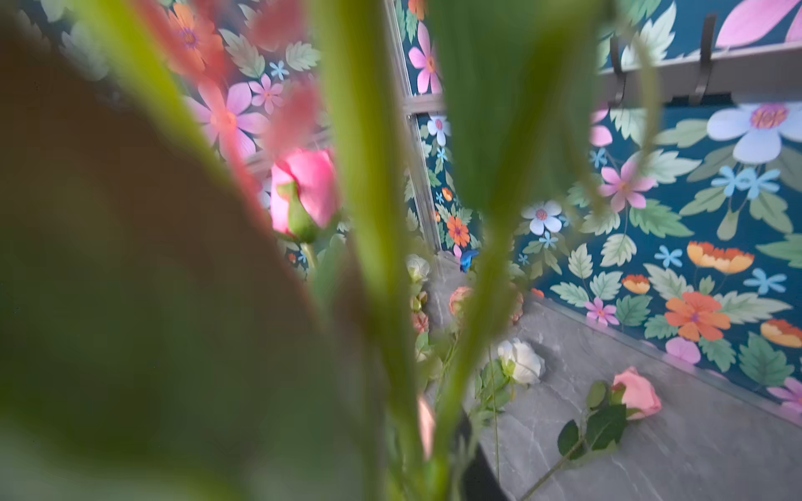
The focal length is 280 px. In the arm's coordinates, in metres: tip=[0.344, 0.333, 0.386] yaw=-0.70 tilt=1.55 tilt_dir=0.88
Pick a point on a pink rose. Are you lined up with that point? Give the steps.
Pink rose: pixel (639, 397)
Where the gripper would land, going straight down: (415, 404)
Offset right in the image ≈ 0.244 m
Offset up in the image ≈ 0.191 m
Image right, in the arm's axes = (cos(yaw), sin(yaw)) = (cos(-0.70), sin(-0.70)) = (0.765, -0.644)
Image up, in the arm's axes = (-sin(yaw), cos(yaw)) = (0.644, 0.765)
Move = offset right * image right + offset up * image up = 0.244 * (0.765, -0.644) + 0.191 * (0.644, 0.765) = (0.310, -0.011) m
New position = tip + move = (0.344, 0.333) + (0.310, -0.011) = (0.654, 0.322) m
Distance to move = sqrt(0.310^2 + (-0.011)^2) = 0.310 m
Lined up (within 0.02 m)? 0.310 >= 0.02, so no
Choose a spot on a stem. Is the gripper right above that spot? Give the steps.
Stem: pixel (564, 460)
Where the gripper would land, going straight down: (415, 404)
Offset right in the image ≈ 0.124 m
Offset up in the image ≈ 0.143 m (measured parallel to the ground, though from here the point appears below the landing spot)
Image right, in the arm's axes = (cos(yaw), sin(yaw)) = (cos(-0.70), sin(-0.70)) = (0.765, -0.644)
Image up, in the arm's axes = (-sin(yaw), cos(yaw)) = (0.644, 0.765)
Move = offset right * image right + offset up * image up = 0.124 * (0.765, -0.644) + 0.143 * (0.644, 0.765) = (0.187, 0.030) m
New position = tip + move = (0.344, 0.333) + (0.187, 0.030) = (0.531, 0.363) m
Distance to move = sqrt(0.187^2 + 0.030^2) = 0.189 m
Lined up (within 0.02 m)? 0.189 >= 0.02, so no
